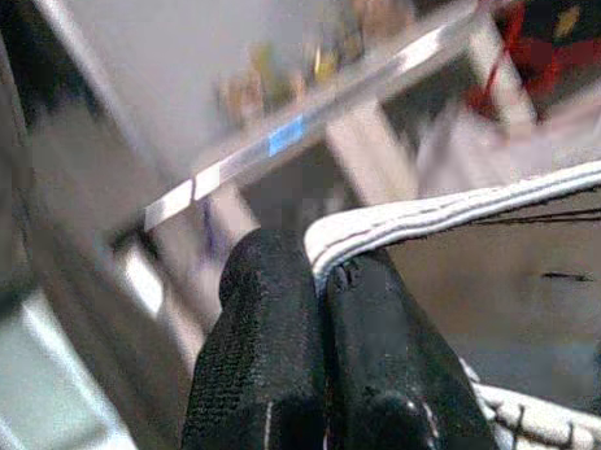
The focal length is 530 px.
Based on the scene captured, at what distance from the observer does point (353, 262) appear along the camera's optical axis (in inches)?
3.14

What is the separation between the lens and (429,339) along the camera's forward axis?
6.8 cm

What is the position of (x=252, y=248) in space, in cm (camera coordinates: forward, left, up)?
(8.2, 0.8, -0.4)

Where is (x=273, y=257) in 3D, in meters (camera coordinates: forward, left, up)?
(0.079, 0.004, -0.005)

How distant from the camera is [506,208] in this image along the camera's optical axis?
9.0 centimetres

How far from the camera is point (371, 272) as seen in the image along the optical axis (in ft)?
0.25

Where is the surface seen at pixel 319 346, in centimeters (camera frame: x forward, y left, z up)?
(6.8, -0.2, -1.5)

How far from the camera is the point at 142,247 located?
0.66 meters

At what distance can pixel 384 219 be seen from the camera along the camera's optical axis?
0.283ft

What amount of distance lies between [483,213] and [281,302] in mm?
40

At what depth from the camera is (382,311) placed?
7.0cm

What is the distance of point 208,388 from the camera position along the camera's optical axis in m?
0.06

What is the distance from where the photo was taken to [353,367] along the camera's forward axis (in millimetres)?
64
